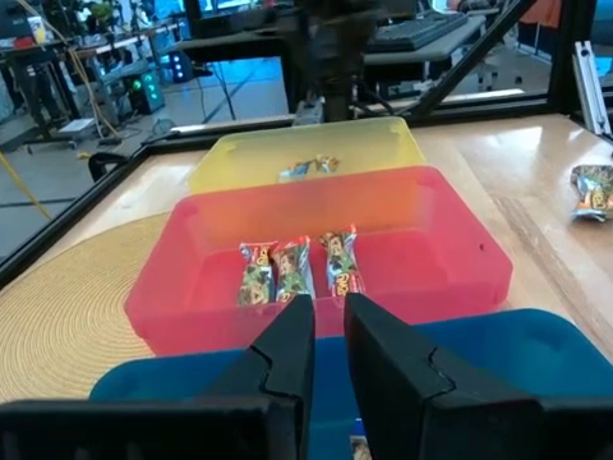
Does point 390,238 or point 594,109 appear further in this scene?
point 594,109

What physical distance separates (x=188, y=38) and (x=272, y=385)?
4.686ft

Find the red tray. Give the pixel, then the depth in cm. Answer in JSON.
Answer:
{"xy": [437, 243], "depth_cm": 40.4}

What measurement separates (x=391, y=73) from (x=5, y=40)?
408.1 cm

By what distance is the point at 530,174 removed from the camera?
0.52 meters

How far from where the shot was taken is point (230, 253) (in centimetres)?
44.5

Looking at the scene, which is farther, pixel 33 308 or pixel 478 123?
pixel 478 123

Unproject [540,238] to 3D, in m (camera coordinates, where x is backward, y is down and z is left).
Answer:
(-0.402, 0.008, -0.222)

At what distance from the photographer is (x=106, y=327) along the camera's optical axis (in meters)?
0.36

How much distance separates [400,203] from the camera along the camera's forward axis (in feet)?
1.40

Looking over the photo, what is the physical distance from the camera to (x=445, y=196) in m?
0.38

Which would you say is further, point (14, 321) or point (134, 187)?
point (134, 187)

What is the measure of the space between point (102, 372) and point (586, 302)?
0.38 meters

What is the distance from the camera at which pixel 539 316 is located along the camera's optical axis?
0.23 meters

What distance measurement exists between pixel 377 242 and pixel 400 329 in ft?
1.14

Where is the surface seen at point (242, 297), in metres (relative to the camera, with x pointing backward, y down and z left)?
(-0.341, 0.056, 0.054)

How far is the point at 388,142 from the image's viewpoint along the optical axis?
0.57 m

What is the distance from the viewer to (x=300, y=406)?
0.06 metres
